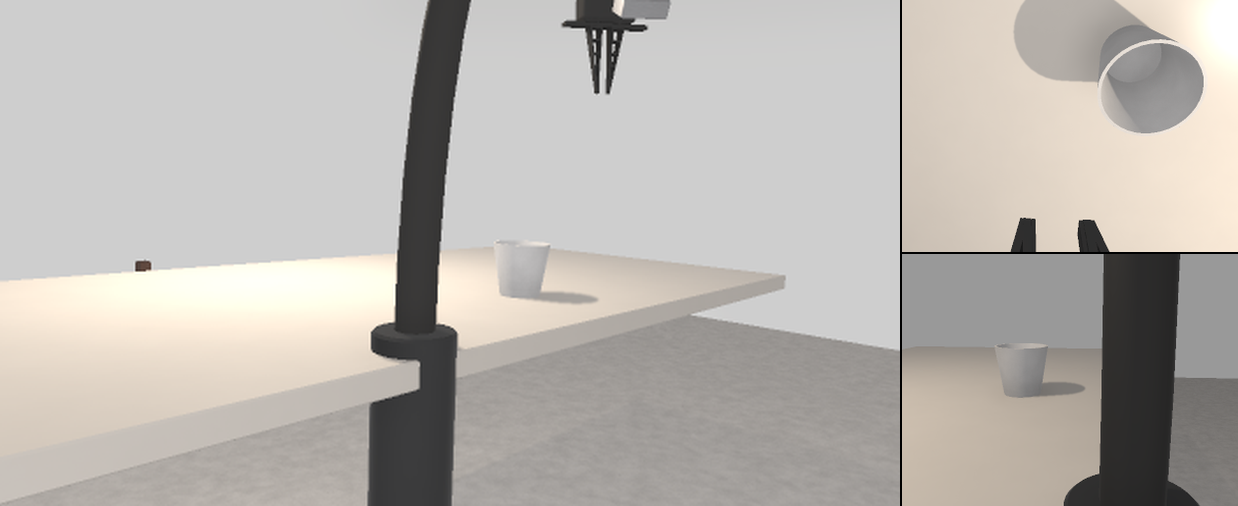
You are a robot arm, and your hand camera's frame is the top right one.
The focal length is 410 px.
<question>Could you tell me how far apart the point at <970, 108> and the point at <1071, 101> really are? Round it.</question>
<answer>11 cm</answer>
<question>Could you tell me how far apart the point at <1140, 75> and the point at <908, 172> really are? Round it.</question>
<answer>29 cm</answer>
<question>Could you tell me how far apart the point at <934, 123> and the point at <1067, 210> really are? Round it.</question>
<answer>20 cm</answer>
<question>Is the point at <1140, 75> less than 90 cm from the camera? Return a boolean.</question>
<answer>true</answer>
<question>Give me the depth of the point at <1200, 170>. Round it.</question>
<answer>51 cm</answer>
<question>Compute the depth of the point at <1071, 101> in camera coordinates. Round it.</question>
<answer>45 cm</answer>
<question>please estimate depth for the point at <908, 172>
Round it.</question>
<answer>48 cm</answer>
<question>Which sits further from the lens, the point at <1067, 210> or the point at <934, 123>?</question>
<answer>the point at <1067, 210></answer>
